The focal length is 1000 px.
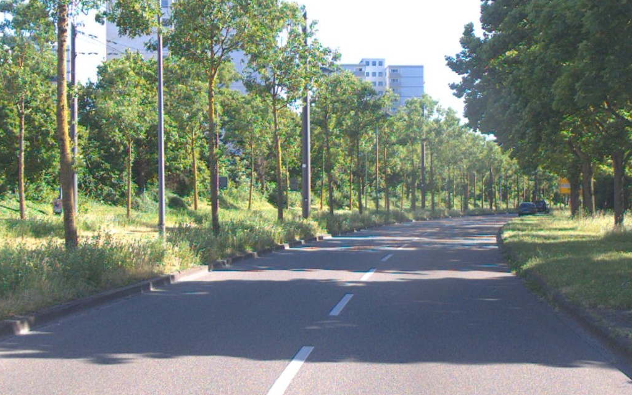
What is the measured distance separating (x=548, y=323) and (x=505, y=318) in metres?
0.68

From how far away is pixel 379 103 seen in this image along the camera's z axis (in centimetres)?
5419

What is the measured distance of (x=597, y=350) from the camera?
10593 mm

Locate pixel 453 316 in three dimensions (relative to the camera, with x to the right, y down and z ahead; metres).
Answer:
(1.87, 1.54, 13.50)

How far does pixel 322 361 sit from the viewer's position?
31.5ft

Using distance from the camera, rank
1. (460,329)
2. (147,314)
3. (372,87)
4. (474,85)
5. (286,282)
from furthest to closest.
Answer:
(372,87), (474,85), (286,282), (147,314), (460,329)

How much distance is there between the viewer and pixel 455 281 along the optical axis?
19195 millimetres

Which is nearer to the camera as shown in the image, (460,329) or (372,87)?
(460,329)

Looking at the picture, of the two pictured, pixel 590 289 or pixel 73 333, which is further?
pixel 590 289

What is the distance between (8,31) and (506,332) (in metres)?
29.1

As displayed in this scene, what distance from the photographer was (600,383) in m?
8.75

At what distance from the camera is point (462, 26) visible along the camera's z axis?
48.0m

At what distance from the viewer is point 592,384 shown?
867 centimetres

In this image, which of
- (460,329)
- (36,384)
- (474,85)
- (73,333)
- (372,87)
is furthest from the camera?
(372,87)

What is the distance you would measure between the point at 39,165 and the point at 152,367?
5879cm

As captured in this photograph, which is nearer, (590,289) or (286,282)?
(590,289)

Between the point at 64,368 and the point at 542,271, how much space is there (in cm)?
1269

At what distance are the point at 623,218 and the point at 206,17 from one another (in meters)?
18.2

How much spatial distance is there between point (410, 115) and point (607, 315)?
62.6 meters

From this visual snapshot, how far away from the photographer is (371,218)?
5276 centimetres

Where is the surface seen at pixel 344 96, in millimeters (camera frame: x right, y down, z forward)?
(1276, -4359, 45084)

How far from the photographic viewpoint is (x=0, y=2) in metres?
37.0

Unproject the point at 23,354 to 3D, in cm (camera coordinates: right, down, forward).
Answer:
(-285, 146, 967)
